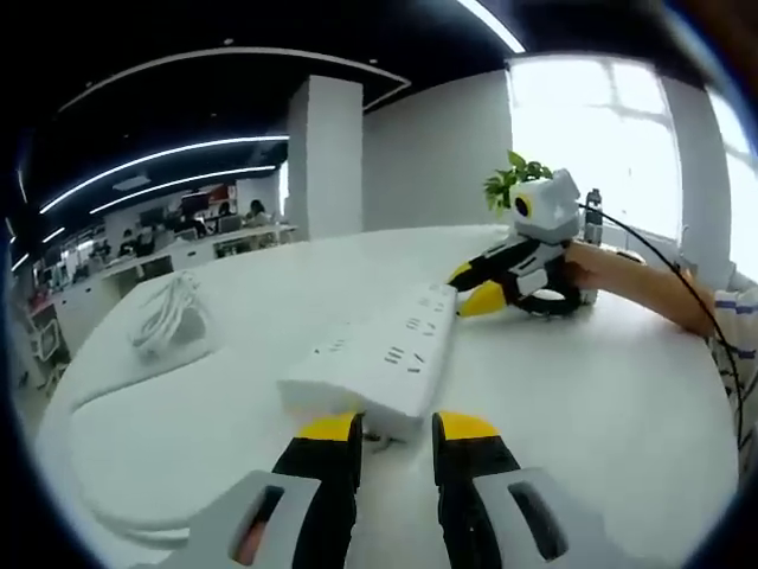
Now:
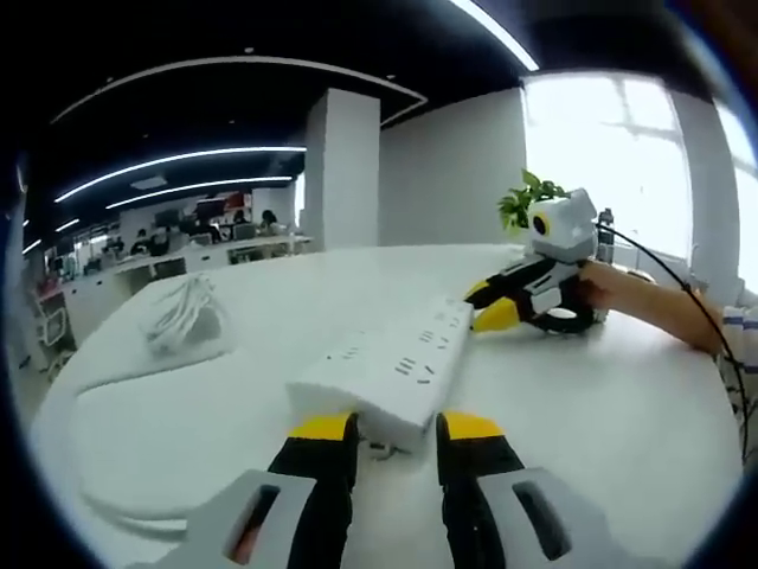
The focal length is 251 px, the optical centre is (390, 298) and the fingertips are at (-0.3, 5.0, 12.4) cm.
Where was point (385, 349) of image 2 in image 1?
[373, 339]
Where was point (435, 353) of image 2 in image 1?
[422, 341]
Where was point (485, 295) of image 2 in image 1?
[468, 278]
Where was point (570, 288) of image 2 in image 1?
[556, 269]
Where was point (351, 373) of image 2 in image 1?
[340, 366]
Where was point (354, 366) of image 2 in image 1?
[343, 359]
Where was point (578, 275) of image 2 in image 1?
[563, 256]
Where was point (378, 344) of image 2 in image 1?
[365, 334]
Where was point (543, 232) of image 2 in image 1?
[525, 214]
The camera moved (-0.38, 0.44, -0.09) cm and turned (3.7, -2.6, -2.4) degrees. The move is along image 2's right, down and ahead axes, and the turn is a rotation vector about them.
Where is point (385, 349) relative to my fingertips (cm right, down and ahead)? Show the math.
Same point in image 1: (373, 339)
Lens distortion: small
Without the rotation = (373, 339) rotated by (-3.7, 2.6, 2.4) degrees = (382, 355)
Shift in y = 355 - 349 = 6 px, too small to triangulate
Depth by eye ≈ 16.3 cm
Right of the camera = (x - centre x) * depth / focal length = (385 - 390) * 16.3 / 251 = -0.3 cm
Down from the camera = (y - centre y) * depth / focal length = (349 - 298) * 16.3 / 251 = 3.3 cm
Offset = (right, down, depth) - fingertips = (-0.3, 3.3, 16.3) - (-0.3, 5.0, 12.4) = (0.0, -1.7, 3.9) cm
Between the fingers? no
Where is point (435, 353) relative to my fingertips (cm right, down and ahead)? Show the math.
Same point in image 1: (422, 341)
Lens distortion: small
Without the rotation = (422, 341) rotated by (-3.7, 2.6, 2.4) degrees = (432, 360)
Shift in y = 360 - 353 = 7 px, too small to triangulate
Depth by eye ≈ 17.5 cm
Right of the camera = (x - centre x) * depth / focal length = (435 - 390) * 17.5 / 251 = 3.1 cm
Down from the camera = (y - centre y) * depth / focal length = (353 - 298) * 17.5 / 251 = 3.8 cm
Offset = (right, down, depth) - fingertips = (3.1, 3.8, 17.5) - (-0.3, 5.0, 12.4) = (3.4, -1.2, 5.1) cm
Between the fingers? no
